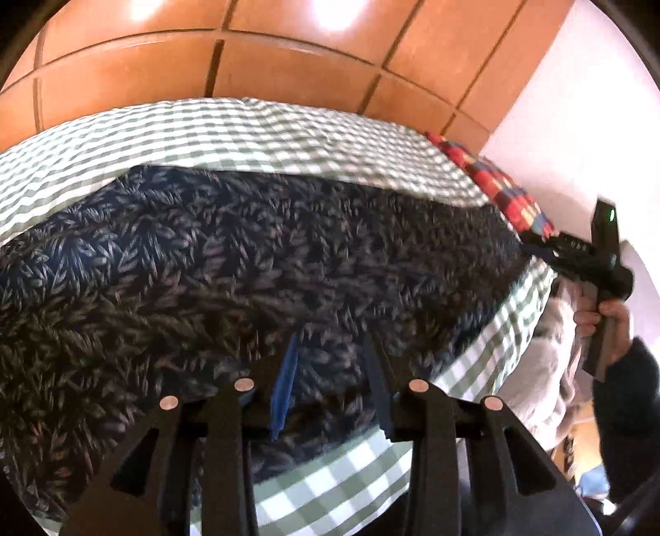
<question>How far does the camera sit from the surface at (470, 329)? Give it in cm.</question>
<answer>Approximately 21 centimetres</answer>
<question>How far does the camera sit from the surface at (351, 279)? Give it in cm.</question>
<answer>Approximately 19 centimetres</answer>
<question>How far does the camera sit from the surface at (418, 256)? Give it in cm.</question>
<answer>Approximately 23 centimetres</answer>
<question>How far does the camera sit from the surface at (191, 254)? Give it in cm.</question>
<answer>Approximately 15 centimetres</answer>
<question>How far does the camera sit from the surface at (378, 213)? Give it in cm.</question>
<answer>Approximately 25 centimetres</answer>
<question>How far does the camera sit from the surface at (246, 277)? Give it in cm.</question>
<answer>Approximately 16 centimetres</answer>
